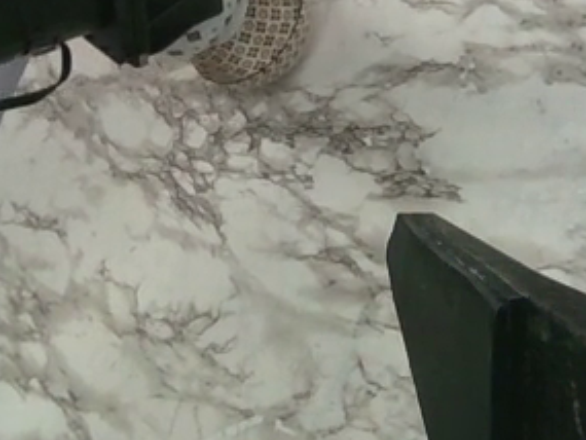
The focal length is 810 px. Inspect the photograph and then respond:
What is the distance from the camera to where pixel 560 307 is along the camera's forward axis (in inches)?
3.99

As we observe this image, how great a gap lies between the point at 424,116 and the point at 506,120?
0.06 meters

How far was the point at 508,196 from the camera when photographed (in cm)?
57.3

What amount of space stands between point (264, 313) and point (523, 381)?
1.819 ft

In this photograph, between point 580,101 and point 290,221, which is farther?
point 290,221

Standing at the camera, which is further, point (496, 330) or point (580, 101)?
point (580, 101)

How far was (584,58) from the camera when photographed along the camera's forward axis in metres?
0.57

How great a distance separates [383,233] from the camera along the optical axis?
24.12 inches

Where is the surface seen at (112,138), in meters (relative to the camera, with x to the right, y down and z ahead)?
(-0.180, -0.080, 0.788)

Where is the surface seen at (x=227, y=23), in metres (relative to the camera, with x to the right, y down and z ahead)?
(-0.048, -0.143, 0.581)

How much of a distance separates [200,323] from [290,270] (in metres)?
0.09

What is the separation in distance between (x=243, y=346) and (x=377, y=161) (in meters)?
0.18

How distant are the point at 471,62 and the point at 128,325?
0.36 meters

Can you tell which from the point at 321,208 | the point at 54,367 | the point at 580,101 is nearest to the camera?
the point at 580,101

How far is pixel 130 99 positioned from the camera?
78.8 centimetres

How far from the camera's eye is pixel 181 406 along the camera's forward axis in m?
0.66

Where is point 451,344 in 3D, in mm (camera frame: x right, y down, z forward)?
(22, 17, 122)

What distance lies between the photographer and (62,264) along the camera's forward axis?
777mm

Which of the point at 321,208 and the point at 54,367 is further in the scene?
the point at 54,367

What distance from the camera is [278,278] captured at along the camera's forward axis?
648 mm

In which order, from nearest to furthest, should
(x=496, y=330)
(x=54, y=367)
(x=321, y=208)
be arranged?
(x=496, y=330)
(x=321, y=208)
(x=54, y=367)

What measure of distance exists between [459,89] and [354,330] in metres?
0.19

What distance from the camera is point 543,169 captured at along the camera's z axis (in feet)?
1.85
